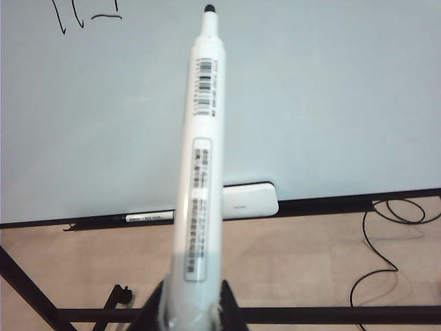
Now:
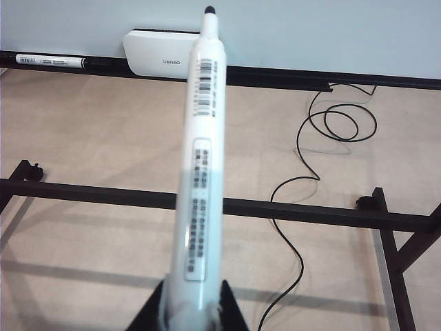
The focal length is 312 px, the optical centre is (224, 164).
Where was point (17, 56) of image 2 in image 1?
[127, 216]
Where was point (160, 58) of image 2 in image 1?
[231, 206]
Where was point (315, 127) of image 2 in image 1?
[379, 214]
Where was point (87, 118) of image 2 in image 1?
[165, 236]
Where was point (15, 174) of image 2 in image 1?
[109, 299]
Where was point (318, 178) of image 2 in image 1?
[396, 269]
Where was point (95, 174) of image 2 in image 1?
hidden
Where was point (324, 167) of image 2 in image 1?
[400, 255]
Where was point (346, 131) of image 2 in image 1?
[413, 213]
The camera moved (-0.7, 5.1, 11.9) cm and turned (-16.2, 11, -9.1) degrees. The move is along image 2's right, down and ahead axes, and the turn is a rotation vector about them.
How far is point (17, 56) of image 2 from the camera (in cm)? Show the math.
Match in image 1: (127, 216)
Lens distortion: small
Corrected for the turn = (127, 216) rotated by (16.2, -11, 9.1) degrees = (56, 105)
Parallax in y = 105 − 56 = 49 px
Pixels from centre = 105 − 164 = -59 px
Depth = (focal length × move down − pixels from centre × move ahead) ÷ parallax = (312 × 5.1 − (-59) × 11.9) ÷ 49 = (1591.2 − (-702.1)) ÷ 49 = 2293.3 ÷ 49 = 46.8 cm
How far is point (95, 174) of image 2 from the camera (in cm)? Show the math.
Match in image 1: hidden, so can't triangulate
Depth by eye ≈ 121.0 cm
